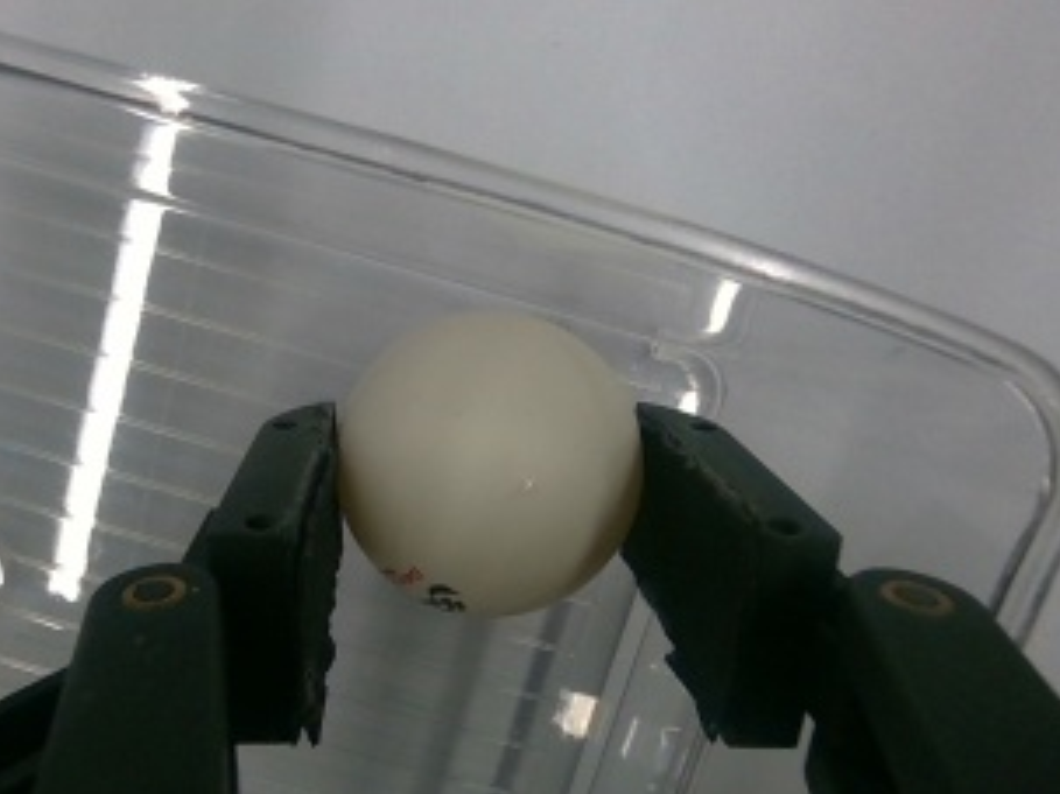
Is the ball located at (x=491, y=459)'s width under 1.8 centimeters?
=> no
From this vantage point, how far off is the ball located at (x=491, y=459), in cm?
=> Approximately 7.5 centimeters.
